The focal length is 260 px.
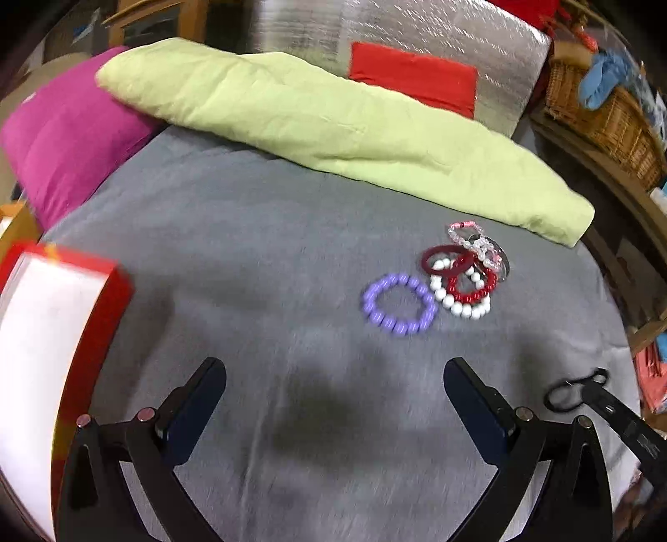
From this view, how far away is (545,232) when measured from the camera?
314 mm

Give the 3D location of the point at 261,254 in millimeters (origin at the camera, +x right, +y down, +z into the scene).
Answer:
(-57, -25, 197)

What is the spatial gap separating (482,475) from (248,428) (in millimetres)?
152

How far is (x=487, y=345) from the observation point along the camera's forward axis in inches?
6.92

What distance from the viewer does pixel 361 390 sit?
0.144 metres

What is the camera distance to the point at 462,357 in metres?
0.167

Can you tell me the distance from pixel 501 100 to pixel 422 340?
0.906 meters

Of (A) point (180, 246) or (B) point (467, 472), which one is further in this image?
(A) point (180, 246)

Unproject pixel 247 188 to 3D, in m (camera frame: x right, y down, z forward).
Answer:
(-0.090, -0.103, 0.248)

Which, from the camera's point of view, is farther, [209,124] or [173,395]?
[209,124]

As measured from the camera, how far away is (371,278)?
0.199 meters

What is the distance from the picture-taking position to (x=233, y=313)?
0.162 meters

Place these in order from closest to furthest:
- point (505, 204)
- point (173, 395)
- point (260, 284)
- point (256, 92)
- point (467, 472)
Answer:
point (173, 395), point (467, 472), point (260, 284), point (256, 92), point (505, 204)

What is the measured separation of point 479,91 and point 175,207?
2.986 ft

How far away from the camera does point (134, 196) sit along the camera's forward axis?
8.52 inches

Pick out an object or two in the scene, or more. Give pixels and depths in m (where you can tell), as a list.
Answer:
- red-rimmed box (100, 317)
- purple bead bracelet (399, 303)
- grey cloth (250, 259): 0.192 m

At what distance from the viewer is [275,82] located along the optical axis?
229 mm

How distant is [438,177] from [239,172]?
249 mm
